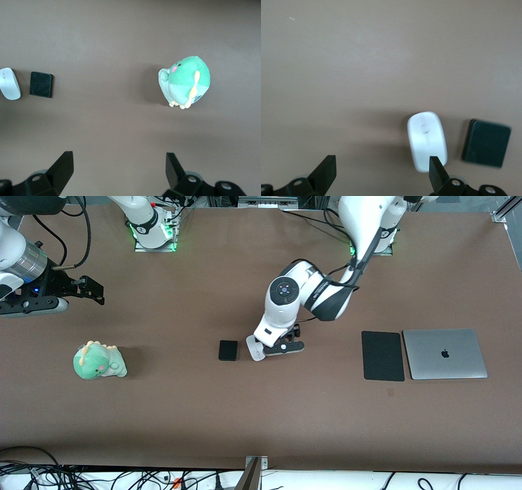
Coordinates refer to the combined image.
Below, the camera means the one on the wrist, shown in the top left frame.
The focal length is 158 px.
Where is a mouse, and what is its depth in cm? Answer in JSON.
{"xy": [10, 84], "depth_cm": 53.8}
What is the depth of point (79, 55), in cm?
54.5
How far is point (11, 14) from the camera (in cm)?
53.0
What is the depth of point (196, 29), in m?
0.525
